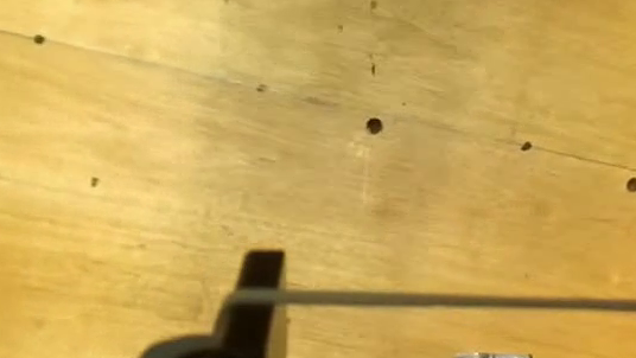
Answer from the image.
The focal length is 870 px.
Measured from the camera, the spot at pixel (x=103, y=227) is 0.534 meters away.
The estimated depth of the spot at pixel (x=31, y=256) from the camera is 0.542 meters.
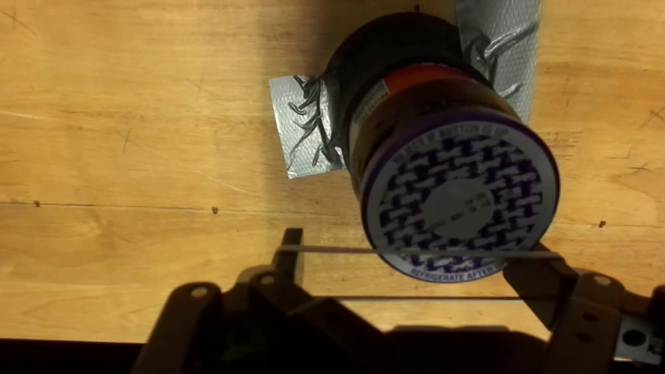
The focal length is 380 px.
Measured from the camera, the spot at pixel (x=646, y=116) is 0.247 meters away.
The estimated depth of the spot at pixel (x=17, y=148) from the camera is 0.267 meters.
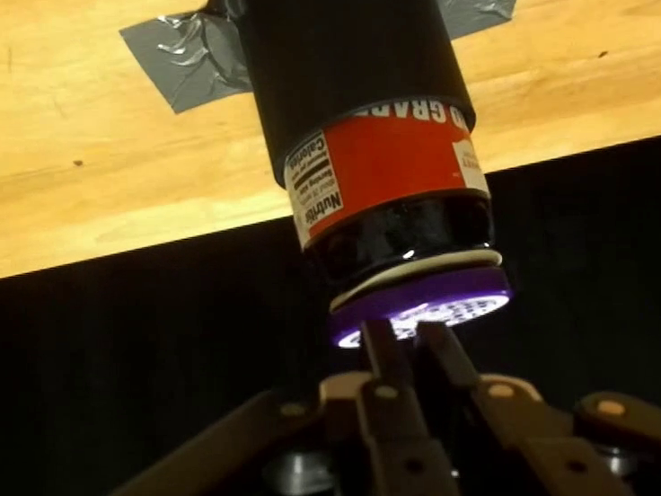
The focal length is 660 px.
Measured from the camera, the cup located at (x=439, y=224) is 0.217 meters away.
The estimated depth of the purple-lidded jar located at (x=400, y=181) from the camera is 0.215 meters.
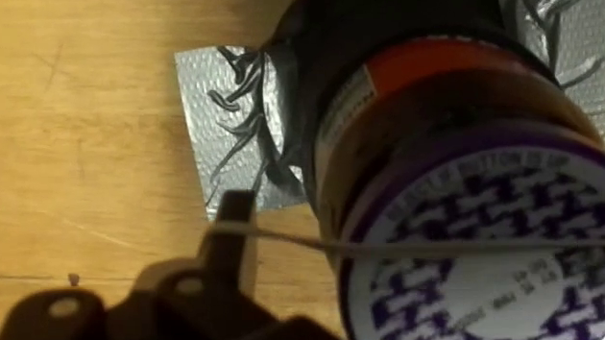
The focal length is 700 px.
Measured from the camera, the spot at pixel (x=337, y=117) is 0.182 meters away.
The estimated depth of the spot at pixel (x=185, y=82) from the camera is 0.262 meters.
